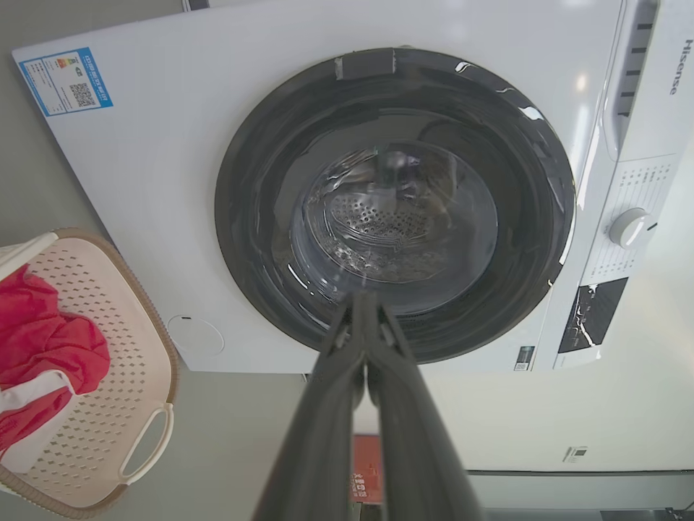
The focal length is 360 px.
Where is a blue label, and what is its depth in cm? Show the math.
Position in the image: (65, 82)
Opposite edges: (59, 53), (71, 112)
Size in the image = √((71 − 59)² + (112 − 53)²) = 60 px
Physical size ≈ 7.2 cm
Distance = focal length × physical size / size in the image = 360 × 7.2 / 60 = 43.2 cm
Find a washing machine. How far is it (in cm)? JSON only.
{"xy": [144, 216], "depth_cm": 55.4}
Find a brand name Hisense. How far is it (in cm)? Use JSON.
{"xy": [679, 66], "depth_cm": 41.2}
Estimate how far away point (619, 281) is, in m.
0.611
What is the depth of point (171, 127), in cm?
47.3
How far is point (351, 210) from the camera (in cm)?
56.6
